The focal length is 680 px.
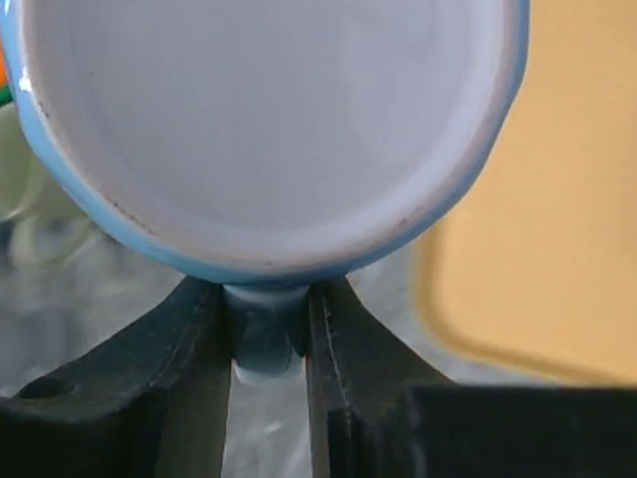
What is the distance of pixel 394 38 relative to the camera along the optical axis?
95 millimetres

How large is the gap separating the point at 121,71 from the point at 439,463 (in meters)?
0.073

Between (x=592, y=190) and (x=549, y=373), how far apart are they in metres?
0.094

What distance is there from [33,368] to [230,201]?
55.9cm

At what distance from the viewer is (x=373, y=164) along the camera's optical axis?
0.326 feet

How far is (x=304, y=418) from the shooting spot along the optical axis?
0.445 meters

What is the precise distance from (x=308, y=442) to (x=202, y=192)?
372 mm

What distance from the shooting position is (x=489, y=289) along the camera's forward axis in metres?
0.372

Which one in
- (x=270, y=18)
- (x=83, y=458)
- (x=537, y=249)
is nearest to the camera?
(x=83, y=458)

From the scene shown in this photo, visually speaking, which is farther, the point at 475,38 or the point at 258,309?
the point at 258,309

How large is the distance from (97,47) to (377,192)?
44 mm

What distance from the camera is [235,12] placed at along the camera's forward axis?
0.090m

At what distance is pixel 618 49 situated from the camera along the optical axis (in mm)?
334

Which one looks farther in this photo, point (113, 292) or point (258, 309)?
point (113, 292)

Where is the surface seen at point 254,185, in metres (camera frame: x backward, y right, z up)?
(-0.098, -0.009, 0.008)

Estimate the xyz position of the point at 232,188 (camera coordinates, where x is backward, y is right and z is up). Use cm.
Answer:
(-9.7, -1.2, 0.7)

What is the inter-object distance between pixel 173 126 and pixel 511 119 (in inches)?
11.91

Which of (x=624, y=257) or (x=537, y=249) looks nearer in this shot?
(x=624, y=257)

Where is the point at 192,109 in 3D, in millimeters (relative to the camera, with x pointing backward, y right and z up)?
(-93, -18, 18)

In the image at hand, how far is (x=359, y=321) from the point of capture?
0.101 metres

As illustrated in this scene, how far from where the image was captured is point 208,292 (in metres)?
0.112

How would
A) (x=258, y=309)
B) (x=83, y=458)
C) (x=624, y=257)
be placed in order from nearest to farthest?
1. (x=83, y=458)
2. (x=258, y=309)
3. (x=624, y=257)

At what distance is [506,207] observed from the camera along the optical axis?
367 millimetres
